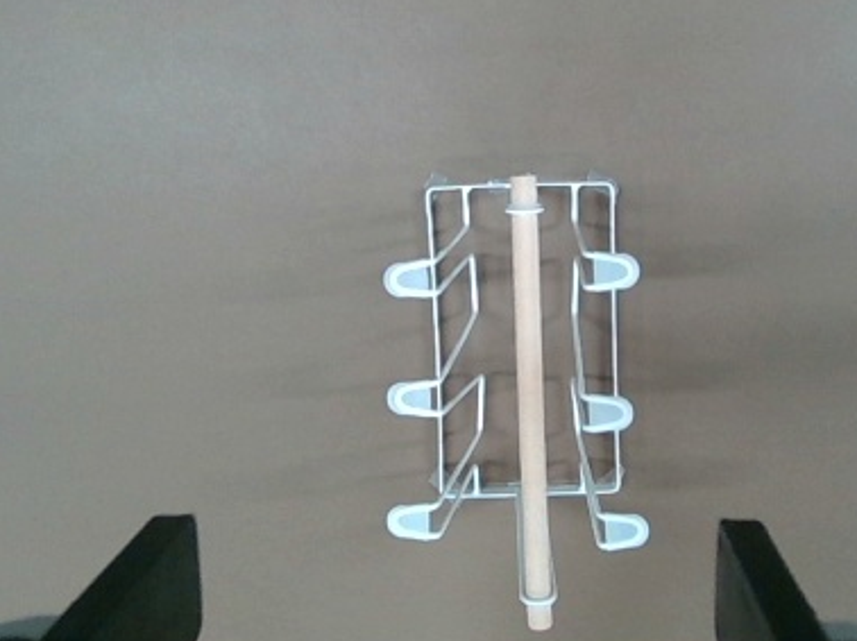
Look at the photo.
> The wooden rod, left of the hand or right of it?
right
> Need depth of the wooden rod from the camera. No need to be exact. Don't use digits.
four hundred fifty-two millimetres
